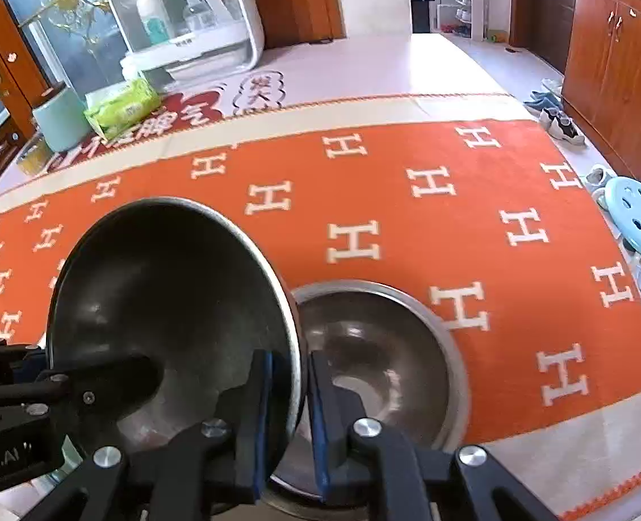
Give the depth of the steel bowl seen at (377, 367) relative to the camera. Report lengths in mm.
211 millimeters

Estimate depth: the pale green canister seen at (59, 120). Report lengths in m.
0.506 meters

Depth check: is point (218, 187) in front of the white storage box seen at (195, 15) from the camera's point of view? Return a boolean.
true

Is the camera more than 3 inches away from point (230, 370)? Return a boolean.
true

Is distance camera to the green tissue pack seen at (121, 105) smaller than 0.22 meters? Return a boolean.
false

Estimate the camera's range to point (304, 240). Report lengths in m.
0.325 meters

